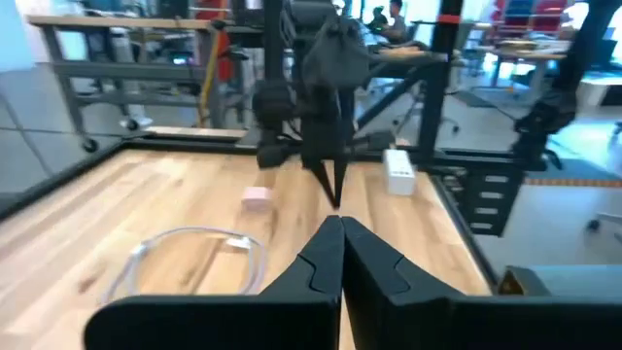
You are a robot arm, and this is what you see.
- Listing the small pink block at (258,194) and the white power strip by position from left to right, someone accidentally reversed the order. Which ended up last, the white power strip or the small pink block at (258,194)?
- The small pink block
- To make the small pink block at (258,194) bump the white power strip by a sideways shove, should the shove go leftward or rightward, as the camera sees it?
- Rightward
